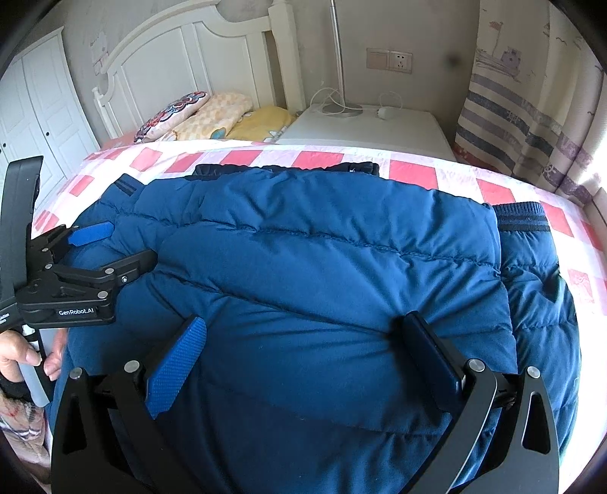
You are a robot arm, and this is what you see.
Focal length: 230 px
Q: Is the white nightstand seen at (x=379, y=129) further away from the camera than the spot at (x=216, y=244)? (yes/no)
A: yes
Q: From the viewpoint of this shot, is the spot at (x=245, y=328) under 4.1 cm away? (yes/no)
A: no
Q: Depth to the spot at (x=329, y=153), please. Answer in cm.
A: 28.0
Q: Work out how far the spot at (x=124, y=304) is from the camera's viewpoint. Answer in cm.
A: 11.3
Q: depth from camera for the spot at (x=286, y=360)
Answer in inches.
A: 3.6
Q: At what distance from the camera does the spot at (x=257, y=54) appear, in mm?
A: 663
